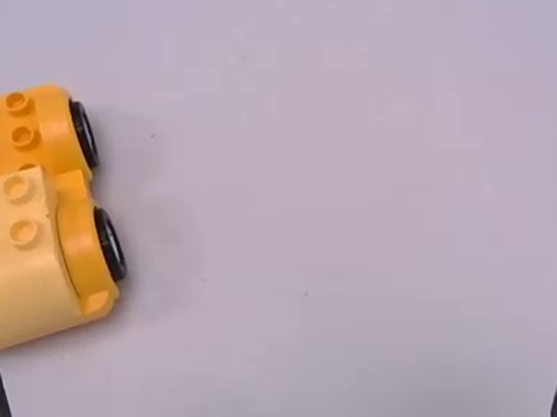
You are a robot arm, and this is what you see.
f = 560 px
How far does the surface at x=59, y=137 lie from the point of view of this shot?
About 19.8 centimetres.

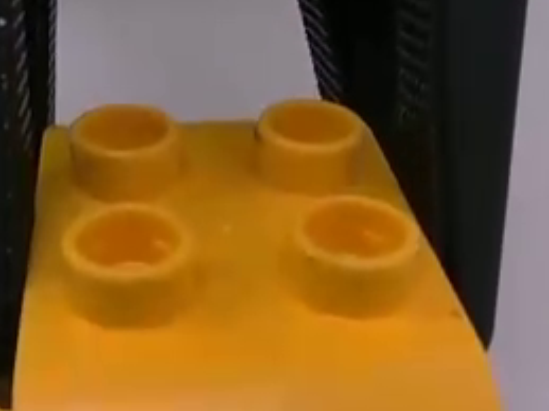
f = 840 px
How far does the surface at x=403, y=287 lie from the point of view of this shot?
About 6.1 centimetres.

